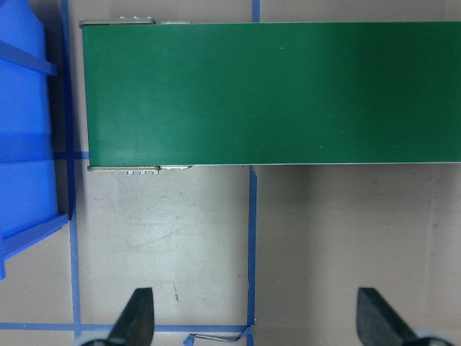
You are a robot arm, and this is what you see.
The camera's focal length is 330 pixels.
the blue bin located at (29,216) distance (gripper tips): 12.8 inches
